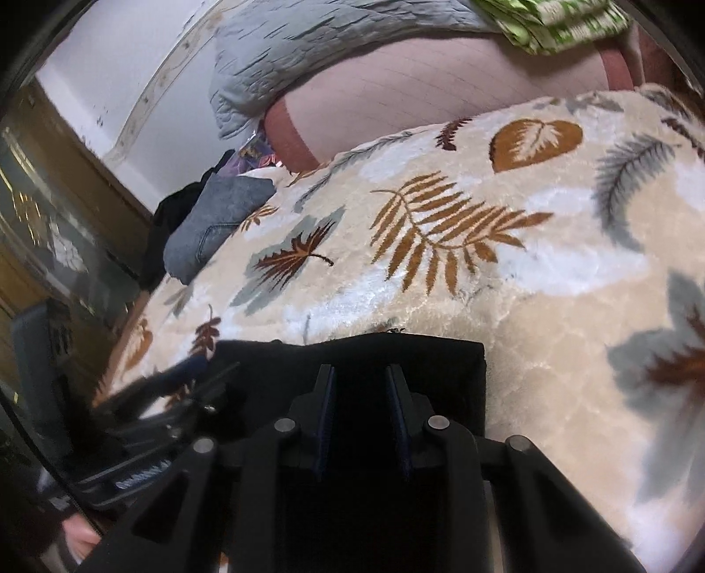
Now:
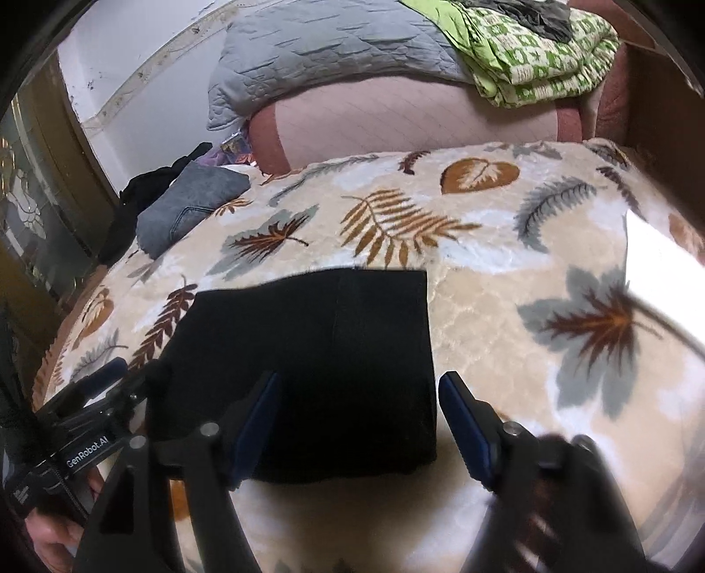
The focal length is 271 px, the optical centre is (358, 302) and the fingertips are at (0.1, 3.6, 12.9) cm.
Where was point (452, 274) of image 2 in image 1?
[518, 308]
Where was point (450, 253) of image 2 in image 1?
[515, 270]
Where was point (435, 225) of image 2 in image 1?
[491, 223]
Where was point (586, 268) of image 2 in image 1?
[687, 273]
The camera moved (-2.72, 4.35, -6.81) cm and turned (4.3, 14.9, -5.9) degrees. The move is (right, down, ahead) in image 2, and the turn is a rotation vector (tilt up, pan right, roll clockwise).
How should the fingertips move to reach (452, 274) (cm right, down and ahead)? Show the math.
Same point in image 1: (518, 308)
Lens distortion: large, but it has little effect on this depth
Without the rotation = (518, 308) rotated by (-4.3, -14.9, 5.9) degrees = (432, 338)
Shift in y = 338 - 274 = 64 px
Pixels from centre = 338 - 302 = 36 px
Depth = (focal length × move down - pixels from centre × move ahead) / shift = (271 × 4.35 - 36 × (-6.81)) / 64 = (1178.85 - (-245.16)) / 64 = 1424.01 / 64 = 22.3 cm
Right of the camera ≈ 8.0 cm
Down from the camera ≈ -2.4 cm
Offset = (right, down, depth) - fingertips = (8.0, -2.4, 22.3) - (0.1, 3.6, 12.9) = (7.9, -6.0, 9.4) cm
Between the fingers? no
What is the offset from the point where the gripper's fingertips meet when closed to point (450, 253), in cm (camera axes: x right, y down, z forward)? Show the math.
Same point in image 1: (515, 270)
Lens distortion: large, but it has little effect on this depth
Without the rotation = (515, 270) rotated by (-4.3, -14.9, 5.9) degrees = (432, 304)
Shift in y = 304 - 253 = 51 px
Pixels from centre = 304 - 302 = 2 px
Depth = (focal length × move down - pixels from centre × move ahead) / shift = (271 × 4.35 - 2 × (-6.81)) / 51 = (1178.85 - (-13.62)) / 51 = 1192.47 / 51 = 23.4 cm
Right of the camera ≈ 8.3 cm
Down from the camera ≈ -4.5 cm
Offset = (right, down, depth) - fingertips = (8.3, -4.5, 23.4) - (0.1, 3.6, 12.9) = (8.2, -8.1, 10.5) cm
Between the fingers? no
